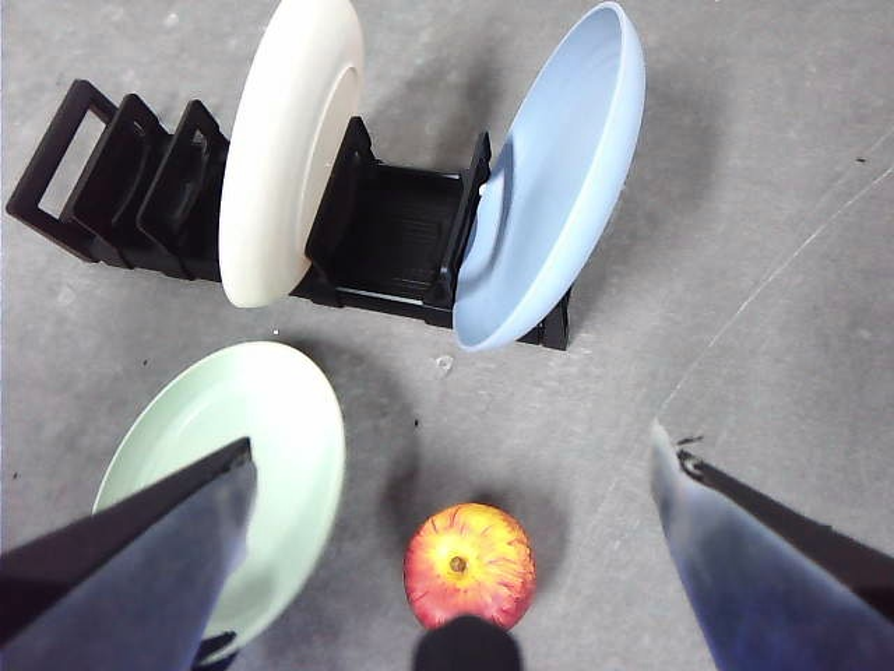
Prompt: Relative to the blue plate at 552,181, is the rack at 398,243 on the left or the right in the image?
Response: Left.

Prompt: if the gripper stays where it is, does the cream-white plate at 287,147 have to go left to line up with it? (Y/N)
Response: N.

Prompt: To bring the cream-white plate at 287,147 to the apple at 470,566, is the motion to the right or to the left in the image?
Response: Right.

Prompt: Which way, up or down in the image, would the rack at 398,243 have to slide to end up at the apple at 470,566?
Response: Down.

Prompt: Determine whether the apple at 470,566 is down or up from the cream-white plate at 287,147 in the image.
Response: Down.

